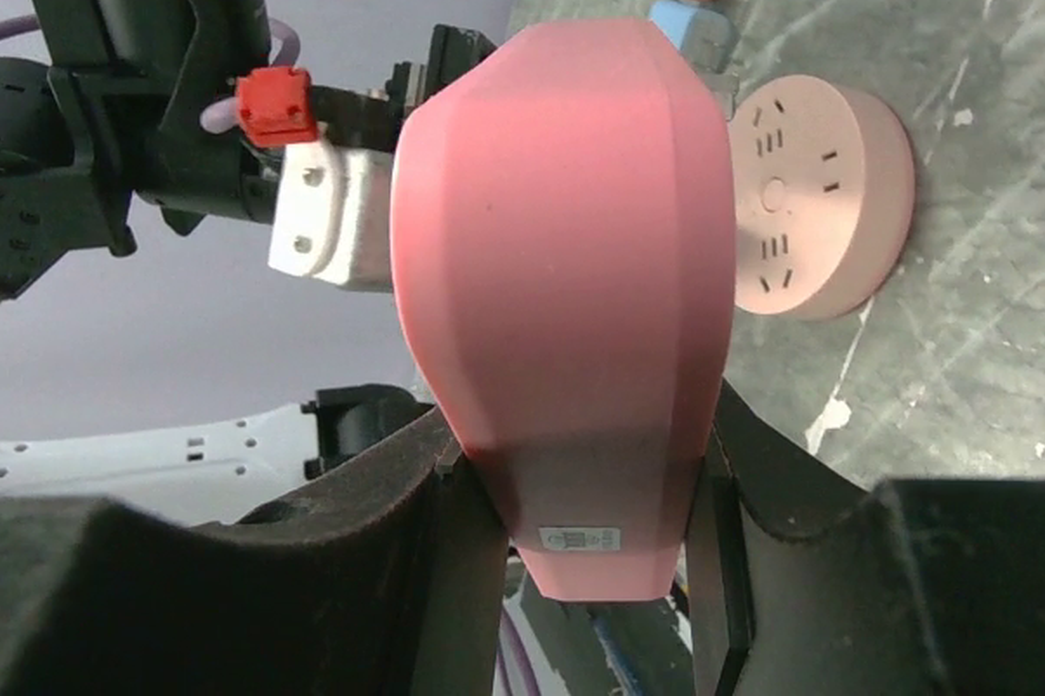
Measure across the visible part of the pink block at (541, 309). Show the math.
Actual span: about 3.3 cm
Opposite edges: (398, 309), (731, 309)
Span in pixels = 731 - 398 = 333 px
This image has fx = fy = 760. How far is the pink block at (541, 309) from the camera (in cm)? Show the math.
Depth = focal length * actual span / span in pixels = 760 * 3.3 / 333 = 7.5 cm
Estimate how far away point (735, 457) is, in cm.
9.2
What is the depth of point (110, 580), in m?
0.036
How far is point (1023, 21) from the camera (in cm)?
25.8
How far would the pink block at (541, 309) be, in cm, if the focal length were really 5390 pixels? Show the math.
Depth = focal length * actual span / span in pixels = 5390 * 3.3 / 333 = 53.4 cm
